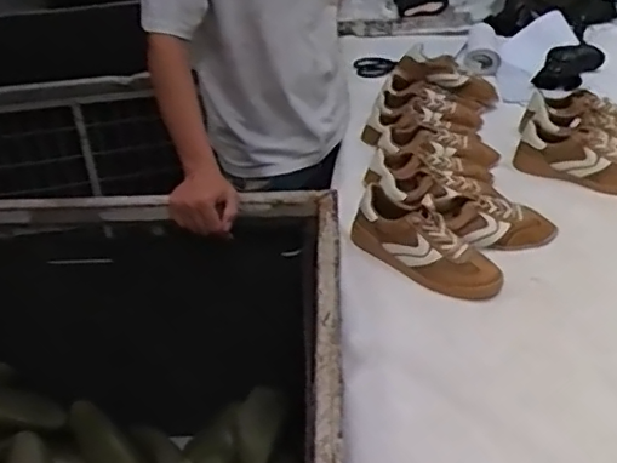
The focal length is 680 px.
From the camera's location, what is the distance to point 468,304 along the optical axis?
3.306 ft

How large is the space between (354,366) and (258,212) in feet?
0.97

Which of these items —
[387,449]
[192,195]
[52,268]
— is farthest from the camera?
[52,268]

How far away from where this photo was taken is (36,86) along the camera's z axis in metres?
1.47

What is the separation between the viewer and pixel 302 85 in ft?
4.28

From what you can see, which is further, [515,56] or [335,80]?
[515,56]

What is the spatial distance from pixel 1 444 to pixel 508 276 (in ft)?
3.02

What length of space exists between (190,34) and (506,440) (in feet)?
2.65

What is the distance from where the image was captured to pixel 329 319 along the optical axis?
824 mm

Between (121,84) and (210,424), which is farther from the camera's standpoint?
(121,84)

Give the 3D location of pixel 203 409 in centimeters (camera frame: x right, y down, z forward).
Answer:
(-20.5, 34.5, 131.6)

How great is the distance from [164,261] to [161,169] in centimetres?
54.0

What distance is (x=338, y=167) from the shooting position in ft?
4.64

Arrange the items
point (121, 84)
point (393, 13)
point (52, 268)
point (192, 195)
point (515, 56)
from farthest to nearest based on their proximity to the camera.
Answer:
point (393, 13) → point (515, 56) → point (121, 84) → point (52, 268) → point (192, 195)

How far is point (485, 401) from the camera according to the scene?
860 mm

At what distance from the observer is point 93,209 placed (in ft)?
3.43

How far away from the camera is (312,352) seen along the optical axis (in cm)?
78.9

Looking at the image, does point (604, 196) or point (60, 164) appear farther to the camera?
point (60, 164)

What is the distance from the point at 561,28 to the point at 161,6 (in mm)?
1081

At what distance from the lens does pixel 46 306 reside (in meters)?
1.20

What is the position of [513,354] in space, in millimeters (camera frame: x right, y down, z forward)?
(280, 168, 930)

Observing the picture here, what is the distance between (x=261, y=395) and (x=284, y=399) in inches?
1.81

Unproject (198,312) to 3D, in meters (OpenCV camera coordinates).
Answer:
(-0.198, 0.145, 1.215)
